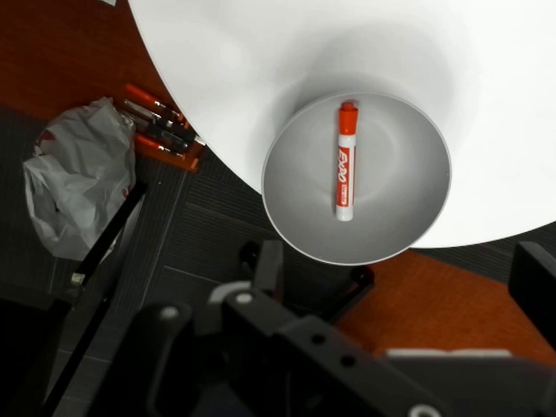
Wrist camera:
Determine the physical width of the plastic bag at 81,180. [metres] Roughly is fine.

0.23 metres

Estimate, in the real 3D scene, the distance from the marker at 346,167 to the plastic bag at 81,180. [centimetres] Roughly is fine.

75 centimetres

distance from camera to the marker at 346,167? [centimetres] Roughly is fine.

41 centimetres

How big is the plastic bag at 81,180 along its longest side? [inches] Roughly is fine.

13 inches

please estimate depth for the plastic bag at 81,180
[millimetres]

927 millimetres

